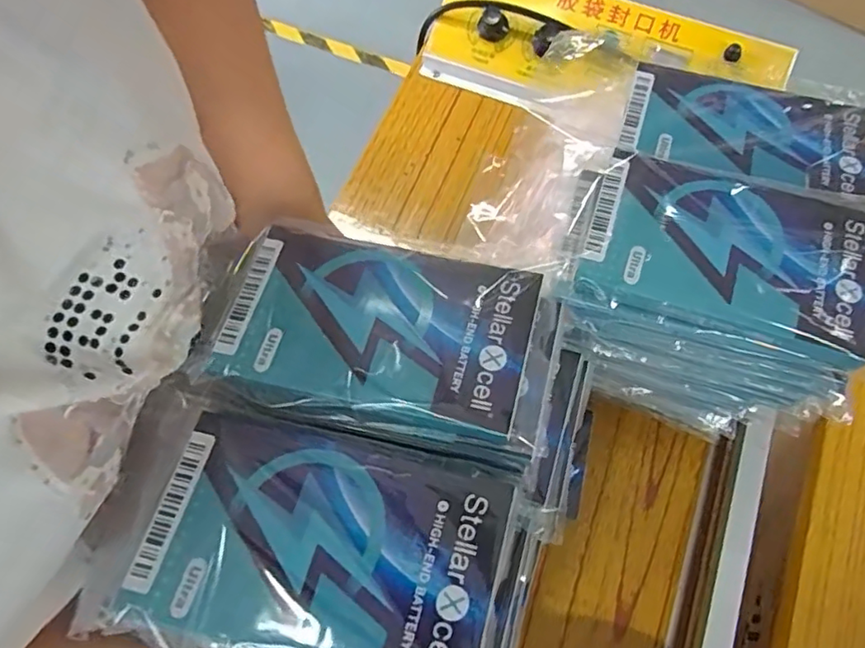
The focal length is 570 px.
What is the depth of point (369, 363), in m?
0.246
